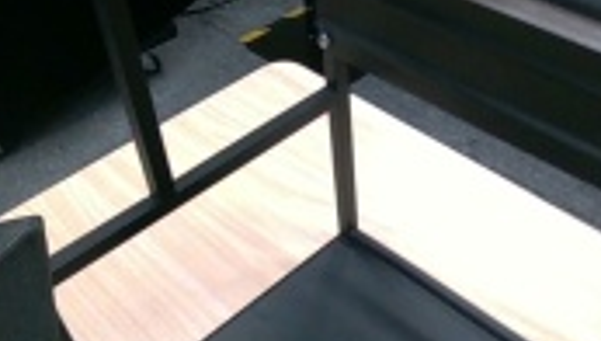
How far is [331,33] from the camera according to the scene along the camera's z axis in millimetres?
374

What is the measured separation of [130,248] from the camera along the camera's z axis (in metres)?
0.51

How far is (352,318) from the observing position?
0.44m

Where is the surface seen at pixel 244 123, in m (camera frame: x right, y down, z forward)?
(-0.043, -0.037, 0.605)

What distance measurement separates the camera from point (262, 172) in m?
0.56

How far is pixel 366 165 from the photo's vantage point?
55.3 centimetres

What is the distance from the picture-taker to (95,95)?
171.3 cm

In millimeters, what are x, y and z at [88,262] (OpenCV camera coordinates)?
(-95, 42, 346)

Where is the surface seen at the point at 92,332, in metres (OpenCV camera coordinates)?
(-0.125, 0.098, 0.461)

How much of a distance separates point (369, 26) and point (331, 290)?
17.6 centimetres

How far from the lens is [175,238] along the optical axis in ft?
1.69

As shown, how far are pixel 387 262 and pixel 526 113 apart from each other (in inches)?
7.38

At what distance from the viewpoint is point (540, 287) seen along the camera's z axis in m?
0.45

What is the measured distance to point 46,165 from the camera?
5.069 feet

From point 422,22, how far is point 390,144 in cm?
24.9
